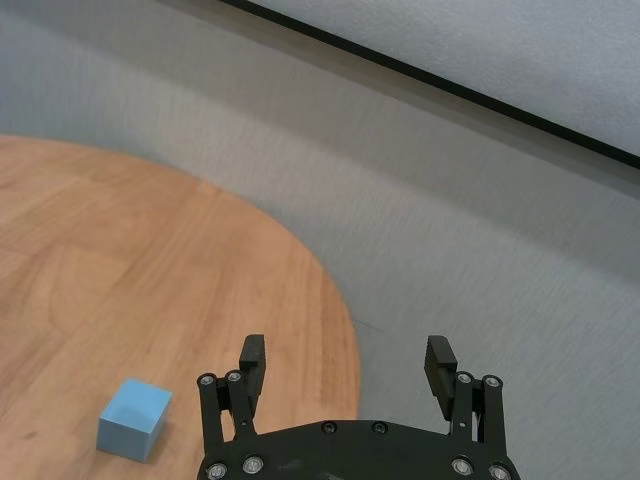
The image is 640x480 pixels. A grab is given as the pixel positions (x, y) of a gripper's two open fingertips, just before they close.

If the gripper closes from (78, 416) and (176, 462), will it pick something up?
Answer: Yes

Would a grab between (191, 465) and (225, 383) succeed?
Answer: No

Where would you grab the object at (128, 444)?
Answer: [[92, 415], [176, 440]]

